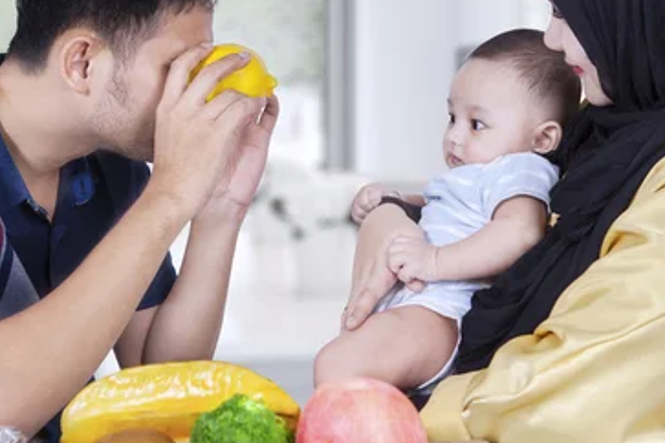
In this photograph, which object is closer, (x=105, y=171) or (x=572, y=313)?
(x=572, y=313)

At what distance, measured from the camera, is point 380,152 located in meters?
10.5

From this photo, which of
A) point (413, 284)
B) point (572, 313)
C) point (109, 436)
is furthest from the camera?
point (413, 284)

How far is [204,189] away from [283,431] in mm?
577

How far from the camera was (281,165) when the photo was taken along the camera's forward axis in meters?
5.92

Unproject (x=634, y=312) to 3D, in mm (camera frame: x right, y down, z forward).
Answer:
(313, 94, 1397)

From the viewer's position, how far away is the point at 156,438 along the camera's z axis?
3.58 ft

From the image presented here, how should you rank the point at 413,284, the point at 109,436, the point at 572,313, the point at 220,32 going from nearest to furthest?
the point at 109,436
the point at 572,313
the point at 413,284
the point at 220,32

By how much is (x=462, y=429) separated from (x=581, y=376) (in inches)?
5.4

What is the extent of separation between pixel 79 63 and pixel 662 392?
0.86m

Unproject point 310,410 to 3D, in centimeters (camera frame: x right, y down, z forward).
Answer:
(-2, 15, 109)

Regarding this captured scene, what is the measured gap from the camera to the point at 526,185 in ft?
5.73

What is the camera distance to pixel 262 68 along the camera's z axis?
1.72m

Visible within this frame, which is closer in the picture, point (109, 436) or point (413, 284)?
point (109, 436)

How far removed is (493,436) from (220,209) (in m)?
0.71

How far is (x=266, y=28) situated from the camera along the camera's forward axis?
10.9 metres

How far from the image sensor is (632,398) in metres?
1.40

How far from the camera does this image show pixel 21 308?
1.82 meters

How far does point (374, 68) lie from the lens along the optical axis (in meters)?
10.5

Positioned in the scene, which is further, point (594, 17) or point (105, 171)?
point (105, 171)

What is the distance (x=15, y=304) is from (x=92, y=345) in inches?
13.6

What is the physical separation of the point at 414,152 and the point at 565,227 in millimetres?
8910

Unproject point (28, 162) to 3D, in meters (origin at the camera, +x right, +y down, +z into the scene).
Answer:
(-0.43, -0.08, 1.88)
